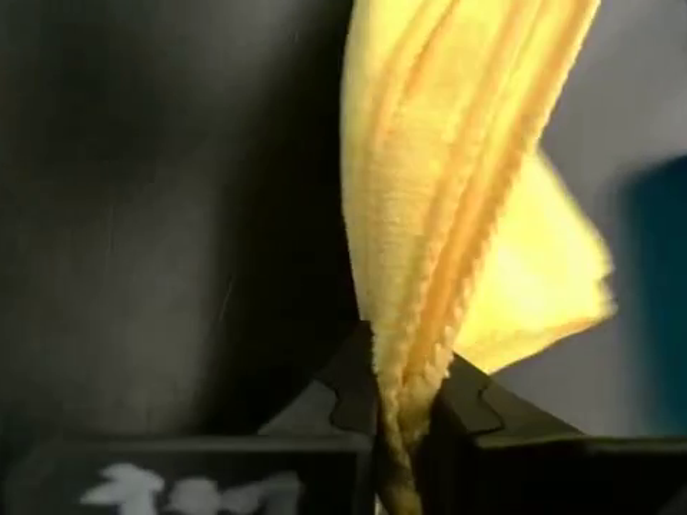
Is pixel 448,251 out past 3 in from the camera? Yep.
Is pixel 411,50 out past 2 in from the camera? Yep.
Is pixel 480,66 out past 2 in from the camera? Yep.
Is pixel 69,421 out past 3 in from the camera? Yep.
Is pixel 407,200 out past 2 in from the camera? Yep.
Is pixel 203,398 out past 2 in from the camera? Yep.
